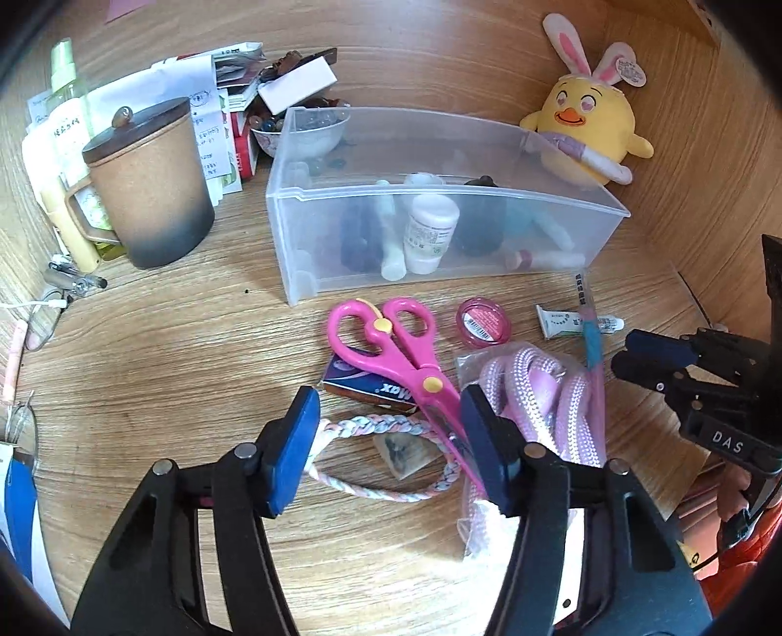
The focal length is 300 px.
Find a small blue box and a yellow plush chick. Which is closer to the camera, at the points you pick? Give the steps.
Small blue box: at (372, 387), depth ≈ 14.0 cm
Yellow plush chick: at (587, 123), depth ≈ 26.4 cm
Comparison: 14.0 < 26.4
Answer: small blue box
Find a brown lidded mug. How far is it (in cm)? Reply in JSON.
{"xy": [152, 186], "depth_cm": 13.5}
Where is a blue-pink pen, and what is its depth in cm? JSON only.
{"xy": [592, 338], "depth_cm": 16.0}
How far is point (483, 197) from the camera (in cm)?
14.4
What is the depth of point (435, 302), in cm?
19.2
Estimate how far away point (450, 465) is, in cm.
12.4
